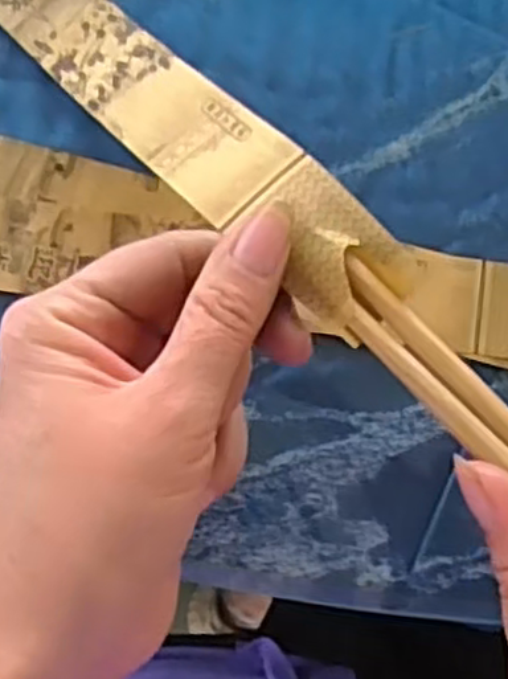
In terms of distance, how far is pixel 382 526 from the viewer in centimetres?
28.8

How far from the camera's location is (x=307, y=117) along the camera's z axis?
12.23 inches

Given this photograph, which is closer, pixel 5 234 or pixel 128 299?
pixel 128 299

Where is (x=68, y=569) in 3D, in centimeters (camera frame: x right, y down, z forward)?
(-4.1, 5.1, 20.2)

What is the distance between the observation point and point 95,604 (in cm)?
20.4

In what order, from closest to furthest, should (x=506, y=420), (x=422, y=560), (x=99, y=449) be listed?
1. (x=99, y=449)
2. (x=506, y=420)
3. (x=422, y=560)

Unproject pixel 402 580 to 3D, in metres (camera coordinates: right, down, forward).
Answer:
(0.045, 0.074, 0.285)

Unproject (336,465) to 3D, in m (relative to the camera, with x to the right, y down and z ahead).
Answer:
(0.026, 0.039, 0.289)

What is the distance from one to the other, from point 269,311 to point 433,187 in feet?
0.335

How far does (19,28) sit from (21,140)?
3.7 centimetres

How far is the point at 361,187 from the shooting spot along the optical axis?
1.006 feet

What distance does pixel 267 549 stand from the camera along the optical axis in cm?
28.4

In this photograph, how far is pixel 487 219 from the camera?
0.307 meters

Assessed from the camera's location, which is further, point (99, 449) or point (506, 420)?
point (506, 420)

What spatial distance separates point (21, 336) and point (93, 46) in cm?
11.2

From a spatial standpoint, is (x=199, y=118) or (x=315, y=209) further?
(x=199, y=118)

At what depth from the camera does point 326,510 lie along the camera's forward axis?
287 mm

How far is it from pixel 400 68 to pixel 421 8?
0.023 m

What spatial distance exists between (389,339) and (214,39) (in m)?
0.140

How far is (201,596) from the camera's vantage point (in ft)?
3.033

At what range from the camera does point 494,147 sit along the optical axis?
312 millimetres

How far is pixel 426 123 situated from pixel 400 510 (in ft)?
0.417

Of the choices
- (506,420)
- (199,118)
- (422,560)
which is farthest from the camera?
(422,560)
